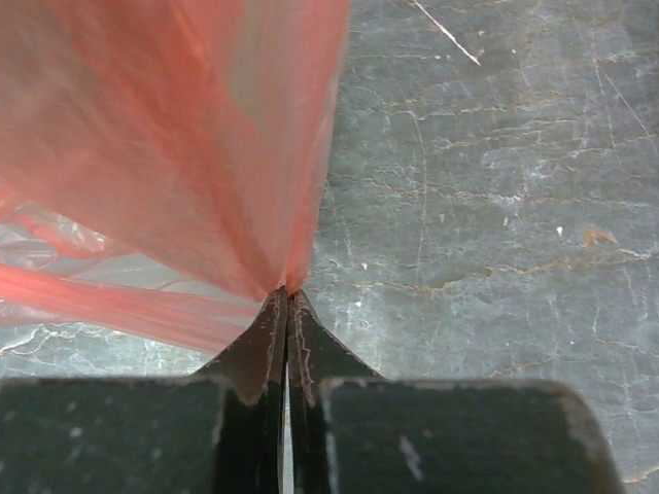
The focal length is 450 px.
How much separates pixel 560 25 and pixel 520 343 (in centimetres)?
21.5

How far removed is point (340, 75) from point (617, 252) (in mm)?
208

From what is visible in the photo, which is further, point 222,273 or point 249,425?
point 222,273

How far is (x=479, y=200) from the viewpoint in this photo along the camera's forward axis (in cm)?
29.1

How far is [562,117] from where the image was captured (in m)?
0.301

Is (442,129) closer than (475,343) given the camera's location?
No

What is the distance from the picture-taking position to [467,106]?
30.2cm

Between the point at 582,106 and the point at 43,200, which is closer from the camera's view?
the point at 43,200

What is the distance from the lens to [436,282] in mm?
282

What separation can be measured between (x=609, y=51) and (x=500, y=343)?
0.680 feet

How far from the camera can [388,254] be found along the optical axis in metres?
0.285

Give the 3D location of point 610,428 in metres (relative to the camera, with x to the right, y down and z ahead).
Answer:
(0.162, 0.105, 0.270)

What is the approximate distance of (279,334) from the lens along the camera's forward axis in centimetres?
10.1

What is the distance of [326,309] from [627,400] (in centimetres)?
18.3

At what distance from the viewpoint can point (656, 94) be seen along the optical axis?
305 mm

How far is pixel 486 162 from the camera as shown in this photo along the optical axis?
29.6 centimetres

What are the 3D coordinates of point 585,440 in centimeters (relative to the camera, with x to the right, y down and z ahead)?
(1.7, 1.3, 3.2)
